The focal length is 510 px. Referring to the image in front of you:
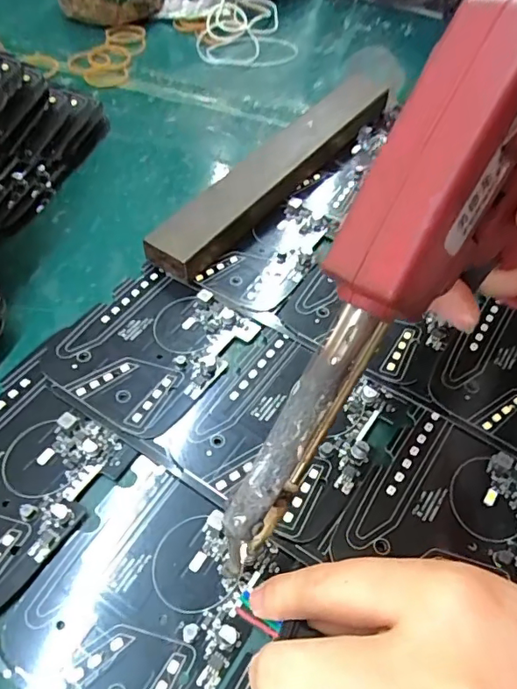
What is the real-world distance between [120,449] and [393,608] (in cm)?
13.4

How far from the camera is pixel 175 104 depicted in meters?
0.390

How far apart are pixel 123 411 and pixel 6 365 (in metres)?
0.064

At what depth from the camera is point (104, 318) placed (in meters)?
0.261

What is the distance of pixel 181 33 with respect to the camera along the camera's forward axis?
17.76 inches

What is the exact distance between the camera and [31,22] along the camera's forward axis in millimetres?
452

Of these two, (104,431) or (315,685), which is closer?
(315,685)

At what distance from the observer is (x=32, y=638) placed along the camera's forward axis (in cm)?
16.9

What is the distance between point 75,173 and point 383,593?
0.305 metres

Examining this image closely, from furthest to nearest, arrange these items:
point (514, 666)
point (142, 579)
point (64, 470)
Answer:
point (64, 470) → point (142, 579) → point (514, 666)

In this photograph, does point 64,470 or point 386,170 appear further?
point 64,470

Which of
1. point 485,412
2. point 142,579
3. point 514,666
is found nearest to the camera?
point 514,666

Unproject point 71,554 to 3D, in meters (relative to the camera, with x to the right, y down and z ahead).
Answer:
(-0.074, 0.083, 0.189)

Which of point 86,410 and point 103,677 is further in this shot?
point 86,410

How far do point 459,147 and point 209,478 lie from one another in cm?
14.4

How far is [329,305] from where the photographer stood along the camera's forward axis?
0.889ft

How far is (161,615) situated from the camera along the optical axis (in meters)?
0.177

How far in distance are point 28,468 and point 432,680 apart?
0.171 m

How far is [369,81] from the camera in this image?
0.390m

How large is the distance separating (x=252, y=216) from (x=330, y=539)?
18.7cm

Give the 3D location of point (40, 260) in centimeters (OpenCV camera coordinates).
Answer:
(-12.1, -4.3, 28.9)

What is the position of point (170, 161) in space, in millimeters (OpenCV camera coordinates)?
(-58, -113, 347)

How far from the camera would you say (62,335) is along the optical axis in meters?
0.256
